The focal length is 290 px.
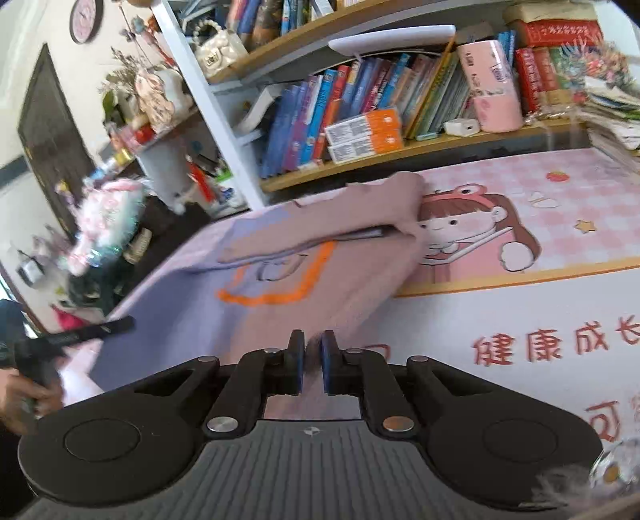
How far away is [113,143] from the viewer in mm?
834

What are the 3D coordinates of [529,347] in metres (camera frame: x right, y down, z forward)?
(0.142, 0.052, 0.149)

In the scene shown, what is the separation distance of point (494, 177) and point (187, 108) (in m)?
0.680

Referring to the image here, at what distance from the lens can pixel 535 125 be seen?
1.189 feet

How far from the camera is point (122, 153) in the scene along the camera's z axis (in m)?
0.836

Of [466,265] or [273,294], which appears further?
[273,294]

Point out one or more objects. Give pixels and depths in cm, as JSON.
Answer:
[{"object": "mat", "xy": [520, 320], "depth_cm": 16.8}, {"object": "bookshelf", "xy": [400, 156], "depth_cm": 51.4}]

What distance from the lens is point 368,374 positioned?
0.261ft

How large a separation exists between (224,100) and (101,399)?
731 mm

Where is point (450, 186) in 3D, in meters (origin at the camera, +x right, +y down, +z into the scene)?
(0.206, -0.116, 0.390)

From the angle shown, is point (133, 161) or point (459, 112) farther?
point (133, 161)

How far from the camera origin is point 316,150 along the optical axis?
0.625 meters

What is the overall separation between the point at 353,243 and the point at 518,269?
0.182m

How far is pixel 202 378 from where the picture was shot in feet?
0.246

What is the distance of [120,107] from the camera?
1.002m

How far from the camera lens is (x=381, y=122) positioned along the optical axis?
0.494m

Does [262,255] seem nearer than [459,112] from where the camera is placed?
Yes

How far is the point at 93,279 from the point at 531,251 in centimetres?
87.3
